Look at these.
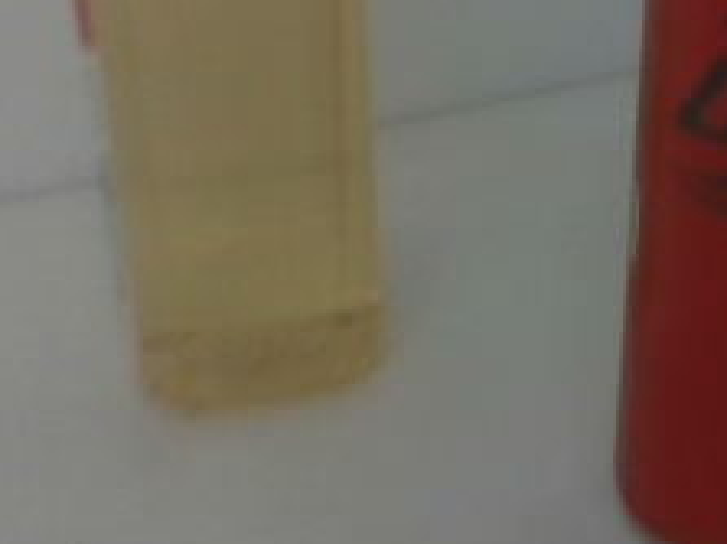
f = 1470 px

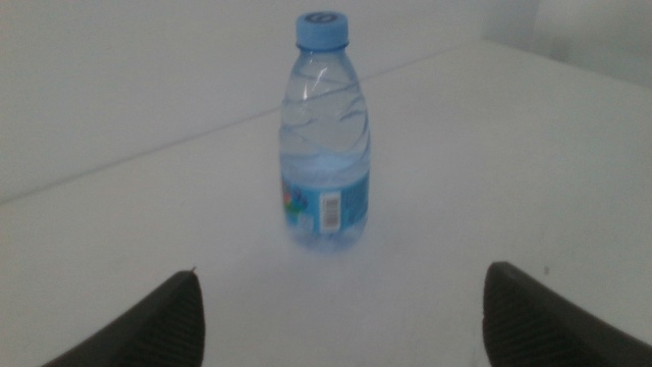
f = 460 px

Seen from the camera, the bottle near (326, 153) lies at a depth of 0.29 m.
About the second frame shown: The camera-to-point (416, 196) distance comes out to 0.42 m.
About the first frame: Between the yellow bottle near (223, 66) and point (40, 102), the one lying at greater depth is point (40, 102).
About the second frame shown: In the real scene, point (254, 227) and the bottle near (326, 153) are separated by 0.13 m, point to point.
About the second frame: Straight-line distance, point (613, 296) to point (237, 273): 0.26 m.
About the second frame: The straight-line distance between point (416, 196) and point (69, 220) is 0.30 m.
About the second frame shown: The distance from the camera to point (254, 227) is 0.39 m.
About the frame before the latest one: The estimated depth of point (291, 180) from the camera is 0.33 m.
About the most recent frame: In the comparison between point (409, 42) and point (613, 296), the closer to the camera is point (613, 296).
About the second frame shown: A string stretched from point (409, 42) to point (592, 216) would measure 0.35 m.
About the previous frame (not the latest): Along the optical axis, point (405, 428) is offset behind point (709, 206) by 0.10 m.
